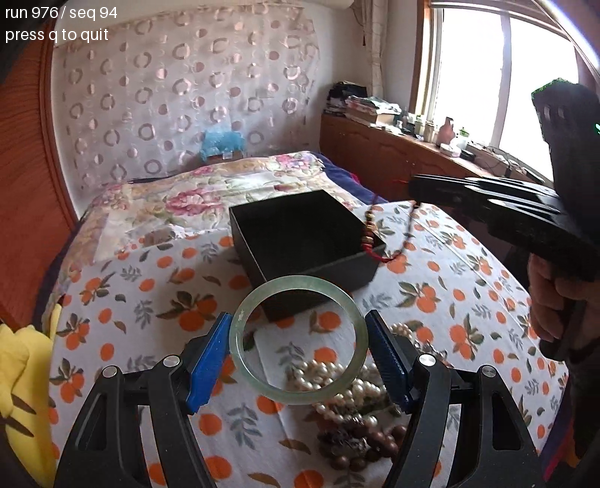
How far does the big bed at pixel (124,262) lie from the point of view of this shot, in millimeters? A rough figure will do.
247 millimetres
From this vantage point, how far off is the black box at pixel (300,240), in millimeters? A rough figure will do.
297 millimetres
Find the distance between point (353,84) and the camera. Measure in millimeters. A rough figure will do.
1654 millimetres
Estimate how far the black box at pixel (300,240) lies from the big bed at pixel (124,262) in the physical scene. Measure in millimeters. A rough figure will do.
245 millimetres
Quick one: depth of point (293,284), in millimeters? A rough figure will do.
133 millimetres
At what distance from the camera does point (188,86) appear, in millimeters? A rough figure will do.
1295 millimetres
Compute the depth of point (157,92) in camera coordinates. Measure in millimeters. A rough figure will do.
1195 millimetres
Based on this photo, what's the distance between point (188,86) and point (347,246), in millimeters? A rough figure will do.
1912 millimetres
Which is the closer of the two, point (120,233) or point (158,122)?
point (120,233)
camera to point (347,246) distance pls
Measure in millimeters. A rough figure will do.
272 millimetres
